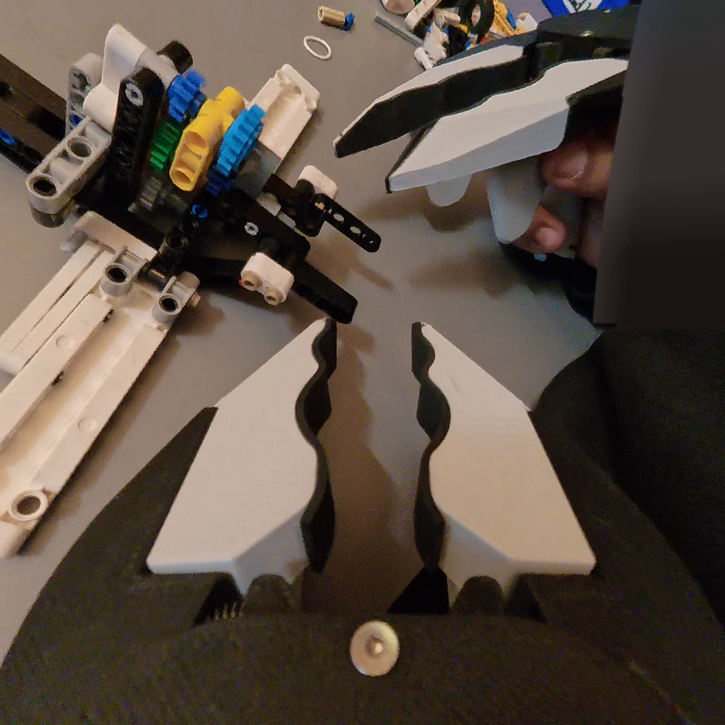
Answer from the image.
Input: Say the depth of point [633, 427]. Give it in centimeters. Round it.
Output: 17 cm.
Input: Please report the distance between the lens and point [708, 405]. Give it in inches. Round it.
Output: 6 in.
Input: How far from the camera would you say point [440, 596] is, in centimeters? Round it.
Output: 15 cm.
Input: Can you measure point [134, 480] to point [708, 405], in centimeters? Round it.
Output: 19 cm.
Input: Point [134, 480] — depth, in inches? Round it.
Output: 3 in.
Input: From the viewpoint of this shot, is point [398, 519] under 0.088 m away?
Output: No.
